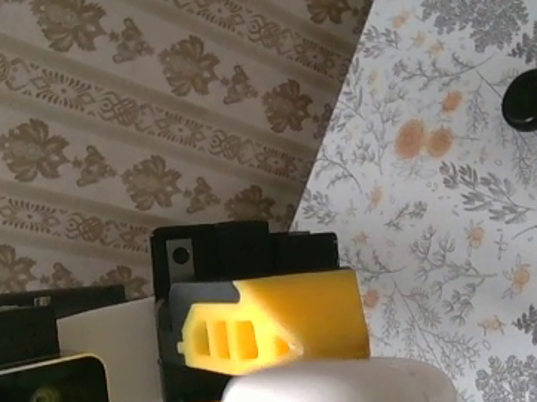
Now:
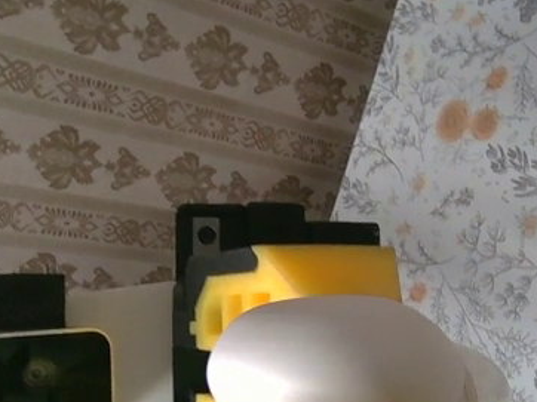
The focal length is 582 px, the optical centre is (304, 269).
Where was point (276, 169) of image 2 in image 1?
[240, 178]
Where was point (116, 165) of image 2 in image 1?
[83, 162]
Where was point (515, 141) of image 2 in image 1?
[466, 159]
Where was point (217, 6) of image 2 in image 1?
[192, 17]
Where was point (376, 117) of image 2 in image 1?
[338, 134]
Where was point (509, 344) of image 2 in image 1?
[454, 348]
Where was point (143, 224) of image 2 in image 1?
[105, 223]
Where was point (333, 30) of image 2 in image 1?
[302, 49]
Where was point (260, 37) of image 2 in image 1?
[232, 50]
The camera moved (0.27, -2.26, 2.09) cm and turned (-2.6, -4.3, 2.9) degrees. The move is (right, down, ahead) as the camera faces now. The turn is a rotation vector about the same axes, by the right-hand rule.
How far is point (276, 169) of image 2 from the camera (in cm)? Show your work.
Same point in image 1: (240, 178)
Lens distortion: small
Without the rotation = (240, 178) rotated by (2.6, 4.3, -2.9) degrees = (278, 154)
Disparity in y = 154 - 169 = -15 px
Pixels from centre = 154 - 269 = -115 px
Depth = (focal length * move down - pixels from centre * move ahead) / disparity = (582 * (-2.26) - (-115) * 2.09) / (-15) = (-1315.32 - (-240.35)) / (-15) = -1074.97 / (-15) = 71.7 cm
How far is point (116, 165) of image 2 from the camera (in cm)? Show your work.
Same point in image 1: (83, 162)
Lens distortion: small
Without the rotation = (83, 162) rotated by (2.6, 4.3, -2.9) degrees = (124, 148)
Disparity in y = 148 - 165 = -17 px
Pixels from centre = 148 - 269 = -121 px
Depth = (focal length * move down - pixels from centre * move ahead) / disparity = (582 * (-2.26) - (-121) * 2.09) / (-17) = (-1315.32 - (-252.89)) / (-17) = -1062.43 / (-17) = 62.5 cm
